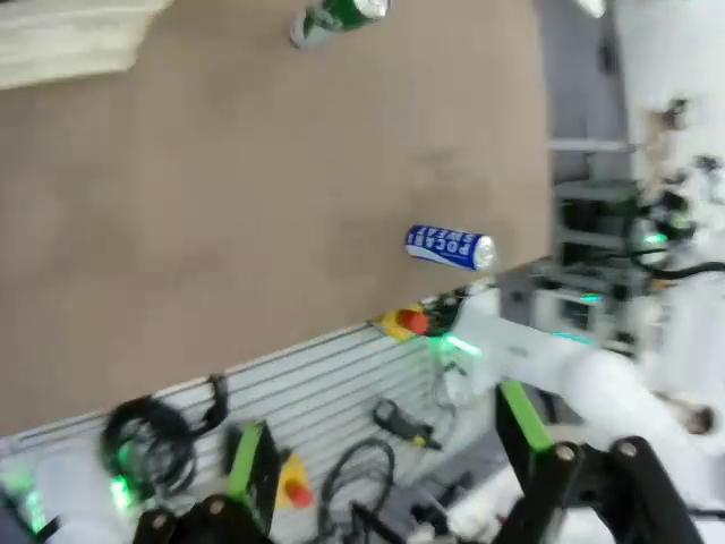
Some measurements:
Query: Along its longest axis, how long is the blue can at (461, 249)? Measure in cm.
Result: It's about 13.6 centimetres long.
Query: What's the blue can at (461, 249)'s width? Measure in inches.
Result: Around 2.0 inches, I'd say.
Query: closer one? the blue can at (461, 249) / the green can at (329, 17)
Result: I'd say the green can.
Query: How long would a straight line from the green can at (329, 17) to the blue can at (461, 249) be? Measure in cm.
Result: It's about 34.8 centimetres.
